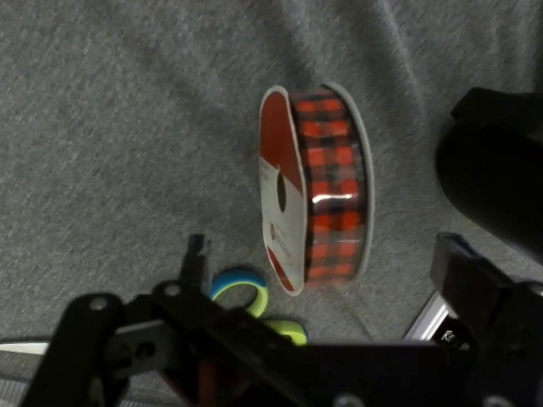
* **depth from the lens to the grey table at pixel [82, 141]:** 20.8cm.
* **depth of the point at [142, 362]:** 11.2cm.
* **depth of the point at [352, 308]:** 29.7cm.
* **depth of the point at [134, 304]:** 11.5cm.
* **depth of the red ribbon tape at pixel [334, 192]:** 15.1cm.
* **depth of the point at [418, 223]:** 27.9cm.
